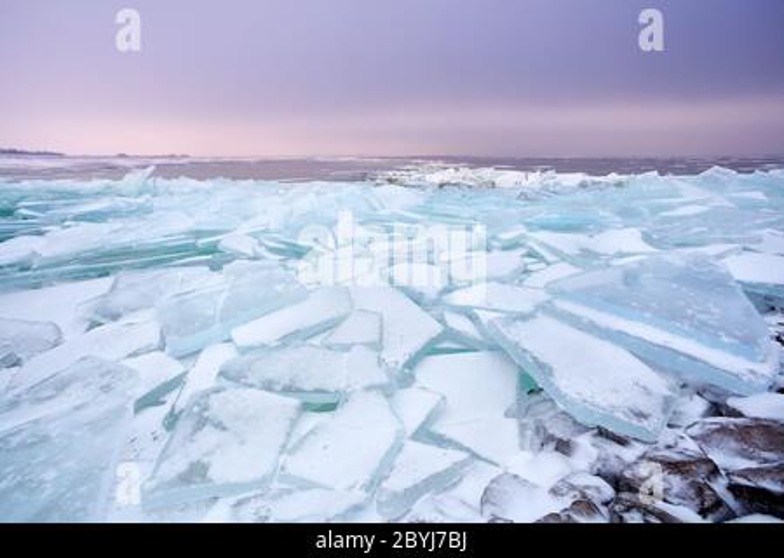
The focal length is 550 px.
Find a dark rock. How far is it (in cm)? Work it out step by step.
Location: (678, 480)
Edges: (628, 466), (730, 510)
Size in pixels = sqrt((730 - 628)**2 + (510 - 466)**2) = 111 px
True size ~ 30.5 cm
Distance = focal length * true size / size in pixels = 550 * 30.5 / 111 = 151.1 cm
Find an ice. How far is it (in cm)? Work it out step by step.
Location: (676, 319)
Edges: (563, 279), (776, 356)
Size in pixels = sqrt((776 - 563)**2 + (356 - 279)**2) = 226 px
True size ~ 89.1 cm
Distance = focal length * true size / size in pixels = 550 * 89.1 / 226 = 216.8 cm
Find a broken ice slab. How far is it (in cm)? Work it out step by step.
Location: (588, 375)
Edges: (493, 321), (666, 421)
Size in pixels = sqrt((666 - 493)**2 + (421 - 321)**2) = 200 px
True size ~ 67.1 cm
Distance = focal length * true size / size in pixels = 550 * 67.1 / 200 = 184.5 cm
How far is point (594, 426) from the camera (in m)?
1.75
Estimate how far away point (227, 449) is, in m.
1.64
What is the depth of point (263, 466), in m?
1.58
